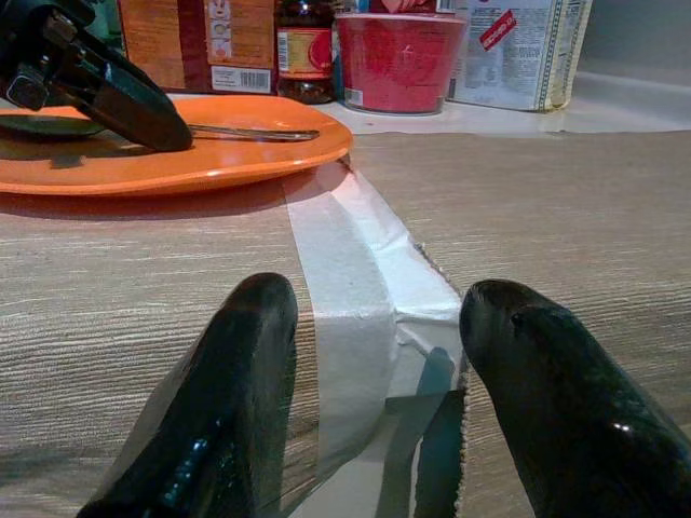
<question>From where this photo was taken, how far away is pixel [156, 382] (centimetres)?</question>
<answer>About 11 centimetres.</answer>
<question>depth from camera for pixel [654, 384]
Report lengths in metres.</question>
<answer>About 0.15 metres.</answer>
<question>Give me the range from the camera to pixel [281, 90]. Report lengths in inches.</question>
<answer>About 18 inches.</answer>
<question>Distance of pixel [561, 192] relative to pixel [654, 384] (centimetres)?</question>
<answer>About 10 centimetres.</answer>
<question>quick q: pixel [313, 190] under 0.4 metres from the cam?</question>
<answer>Yes.</answer>
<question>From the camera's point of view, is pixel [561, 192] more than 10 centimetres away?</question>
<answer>Yes.</answer>
